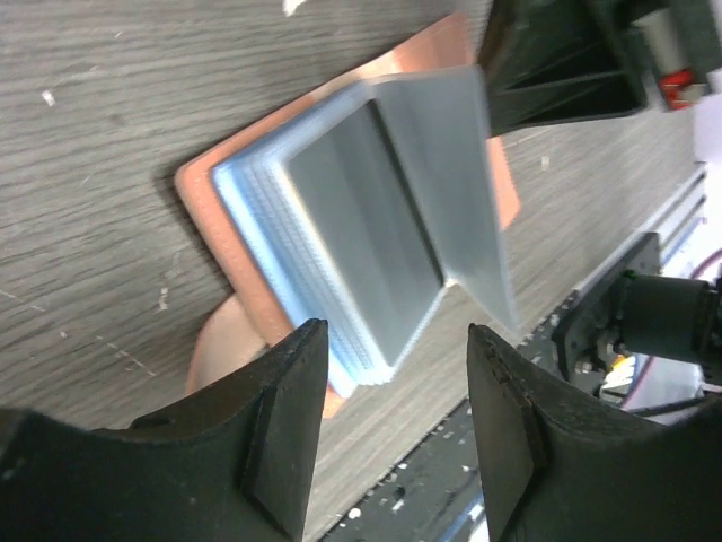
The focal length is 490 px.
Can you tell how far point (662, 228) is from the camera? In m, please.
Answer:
0.461 m
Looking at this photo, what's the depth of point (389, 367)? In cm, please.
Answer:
18.1 cm
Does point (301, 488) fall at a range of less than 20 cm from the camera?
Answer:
yes
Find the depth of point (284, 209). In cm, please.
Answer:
14.6 cm
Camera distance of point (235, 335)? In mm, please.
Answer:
163 mm
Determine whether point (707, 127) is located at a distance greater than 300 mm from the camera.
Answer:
yes
